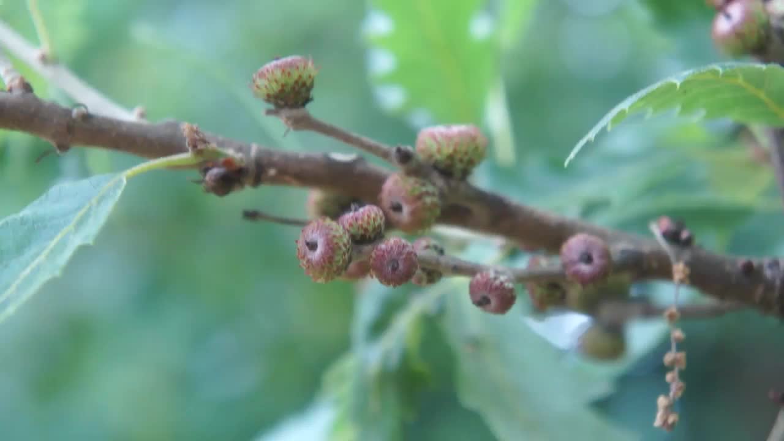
**Question:** How much distance separates the camera from the acorn near (451, 148)?
**Answer:** 7.0 in

**Question:** How much distance separates the camera from the green leaf near (522, 378)?
**Answer:** 8.8 in

**Question:** How much distance separates the camera from point (594, 184)?
**Answer:** 10.0 in

**Question:** How much distance separates the camera from point (514, 3)?
**Answer:** 10.5 in

**Question:** How much distance separates the camera from point (464, 54)?
**Answer:** 10.4 in

**Question:** How much distance separates the camera from point (479, 349)?
**Answer:** 9.0 in

